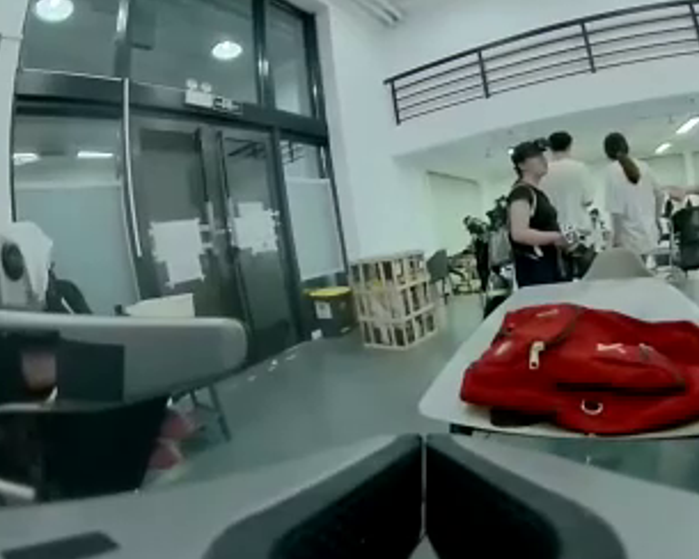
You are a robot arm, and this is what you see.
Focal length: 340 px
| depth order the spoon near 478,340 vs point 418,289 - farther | Not in this picture. |
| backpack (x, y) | 603,367 |
